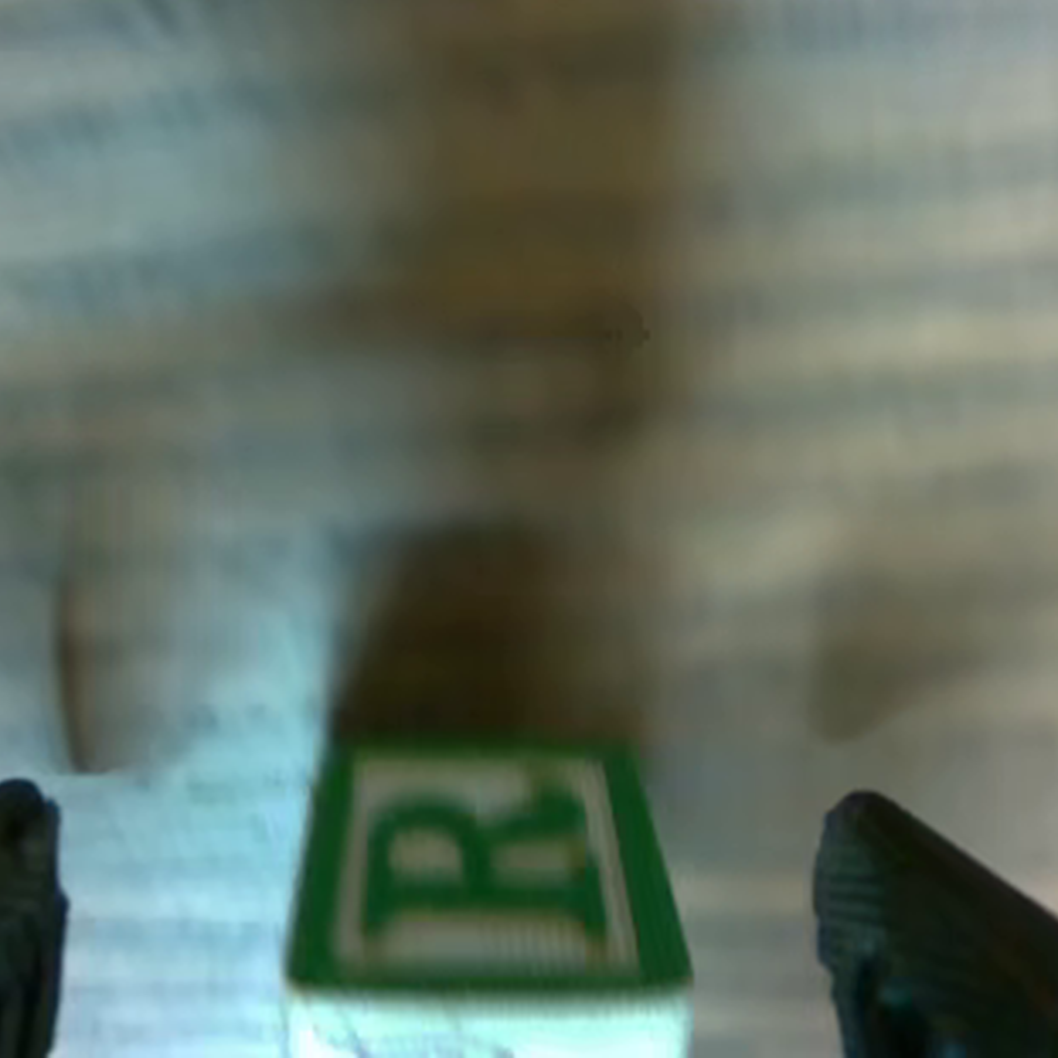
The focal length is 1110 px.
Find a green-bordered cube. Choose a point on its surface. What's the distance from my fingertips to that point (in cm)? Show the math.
Where the fingertips would meet: at (464, 846), depth ≈ 9.5 cm
Green-bordered cube: at (488, 940), depth ≈ 8.2 cm
Ahead = object depth - fingertip depth = 8.2 - 9.5 = -1.3 cm
Right of the fingertips ≈ 0.2 cm
Down from the fingertips ≈ 0.2 cm
Distance = √(ahead² + right² + down²) = √((-1.3)² + 0.2² + 0.2²) = 1.3 cm
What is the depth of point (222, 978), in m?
0.115
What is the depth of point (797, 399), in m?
0.093
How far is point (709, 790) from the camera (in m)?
0.108
